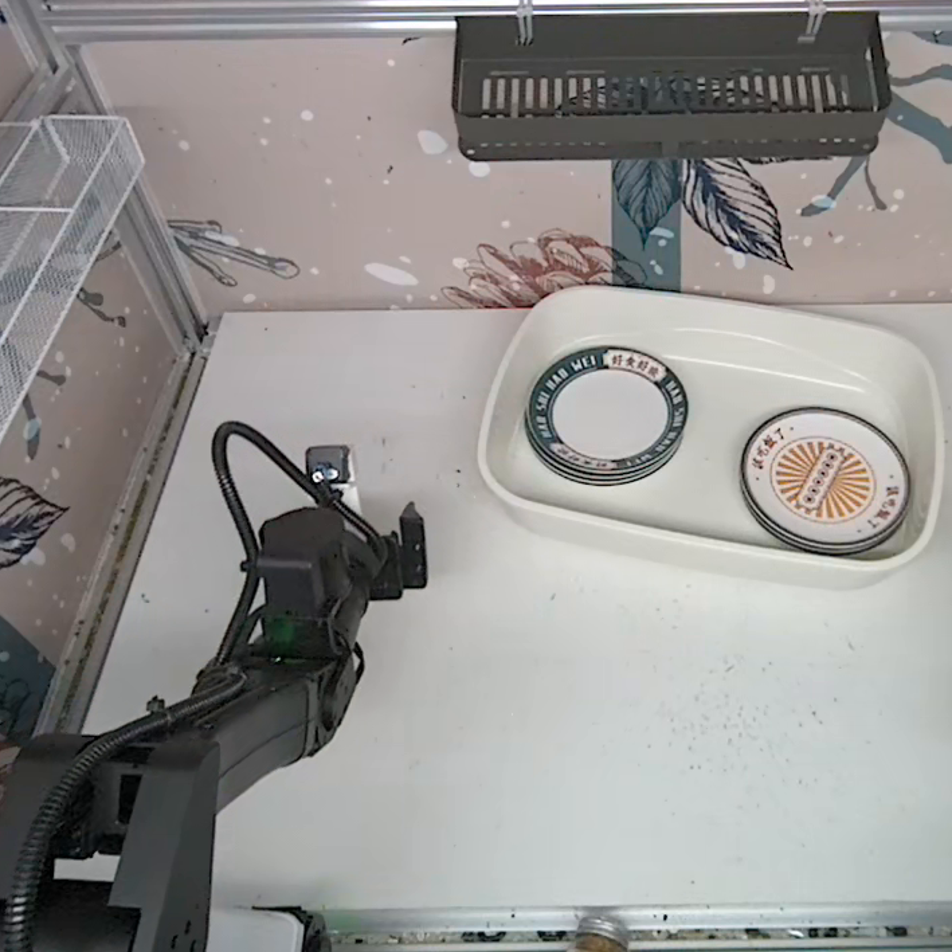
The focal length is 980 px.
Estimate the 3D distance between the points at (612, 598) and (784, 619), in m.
0.172
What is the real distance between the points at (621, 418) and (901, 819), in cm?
49.2
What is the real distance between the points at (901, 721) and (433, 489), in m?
0.532
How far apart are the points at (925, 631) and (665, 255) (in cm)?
53.8
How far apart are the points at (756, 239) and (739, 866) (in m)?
0.705
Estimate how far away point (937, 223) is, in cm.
118.3
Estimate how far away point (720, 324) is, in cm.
113.3
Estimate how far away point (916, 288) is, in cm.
125.6
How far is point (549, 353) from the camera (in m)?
1.164
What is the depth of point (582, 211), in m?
1.168
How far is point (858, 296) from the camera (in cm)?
125.9
